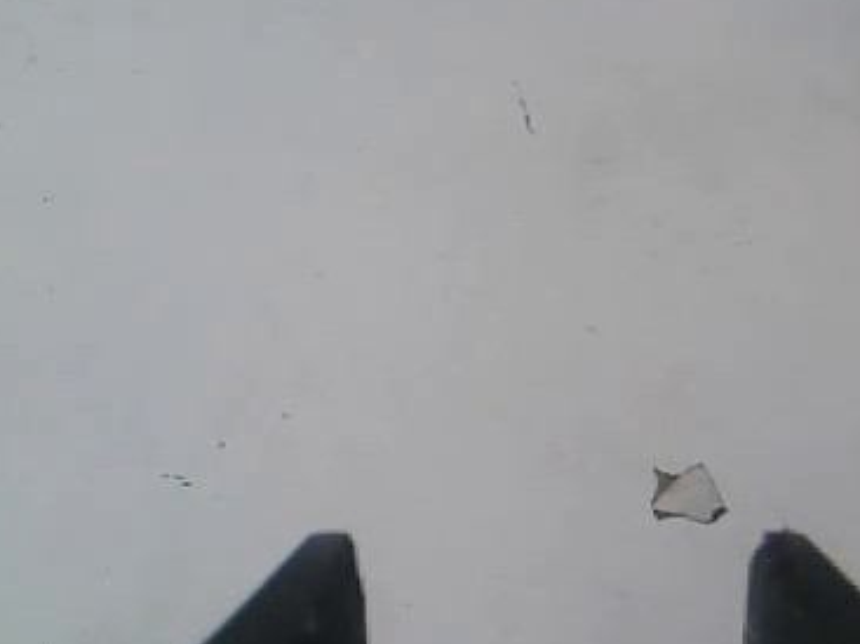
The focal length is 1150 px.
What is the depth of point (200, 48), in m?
0.54
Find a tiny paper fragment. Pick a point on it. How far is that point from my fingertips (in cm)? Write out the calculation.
Where the fingertips would meet: at (556, 615), depth ≈ 12.0 cm
Tiny paper fragment: at (687, 492), depth ≈ 34.0 cm
Forward = object depth - fingertip depth = 34.0 - 12.0 = 22.0 cm
Right of the fingertips ≈ 4.1 cm
Down from the fingertips ≈ 2.3 cm
Total distance = sqrt(forward^2 + right^2 + down^2) = sqrt(22.0^2 + 4.1^2 + 2.3^2) = 22.5 cm
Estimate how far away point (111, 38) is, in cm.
54.8
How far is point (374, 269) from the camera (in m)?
0.42
